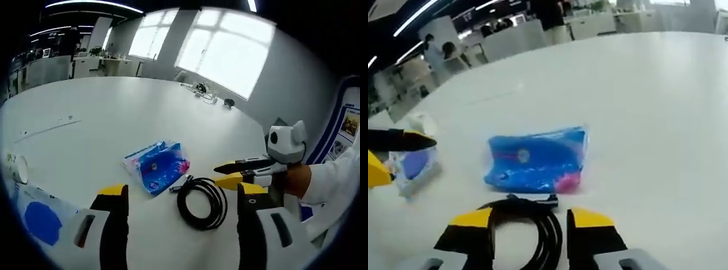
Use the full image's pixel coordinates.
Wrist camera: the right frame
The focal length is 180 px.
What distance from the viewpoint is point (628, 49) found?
1.815 feet

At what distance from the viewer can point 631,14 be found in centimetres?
230.1

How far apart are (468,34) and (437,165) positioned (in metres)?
3.723

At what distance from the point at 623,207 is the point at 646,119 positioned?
154mm

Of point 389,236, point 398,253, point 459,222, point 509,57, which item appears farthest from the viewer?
point 509,57

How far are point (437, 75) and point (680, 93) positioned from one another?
13.091 ft

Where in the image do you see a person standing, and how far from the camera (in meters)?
(544, 7), 2.105 meters

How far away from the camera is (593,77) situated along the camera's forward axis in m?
0.427

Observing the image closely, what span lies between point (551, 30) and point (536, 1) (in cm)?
51.1

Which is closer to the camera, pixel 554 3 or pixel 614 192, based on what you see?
pixel 614 192

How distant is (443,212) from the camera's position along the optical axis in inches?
8.12

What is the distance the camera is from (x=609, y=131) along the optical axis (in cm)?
25.8

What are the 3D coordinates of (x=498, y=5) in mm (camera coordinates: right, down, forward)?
(-858, -2449, 2676)

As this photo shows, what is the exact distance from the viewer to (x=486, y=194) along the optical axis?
0.728ft

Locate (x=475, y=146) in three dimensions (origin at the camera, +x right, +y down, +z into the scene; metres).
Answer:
(-0.135, 0.023, 0.319)

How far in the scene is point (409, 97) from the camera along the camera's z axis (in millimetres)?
3925

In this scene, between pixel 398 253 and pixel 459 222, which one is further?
pixel 398 253

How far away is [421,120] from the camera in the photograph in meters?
0.383
